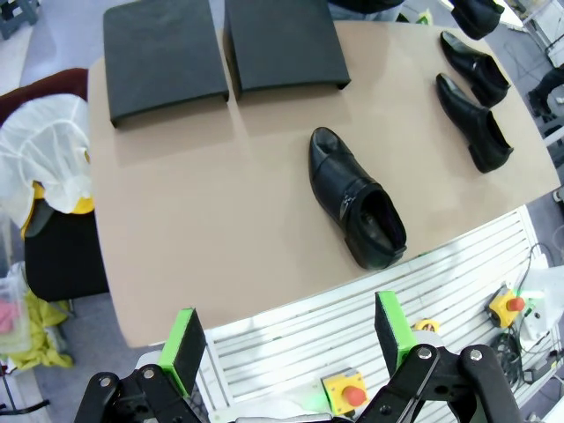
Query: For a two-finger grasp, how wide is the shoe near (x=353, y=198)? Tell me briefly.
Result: Side to side, the width of the shoe near (x=353, y=198) is about 9.4 centimeters.
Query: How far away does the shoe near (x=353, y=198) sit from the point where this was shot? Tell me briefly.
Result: The shoe near (x=353, y=198) sits 49.0 centimeters from the camera.
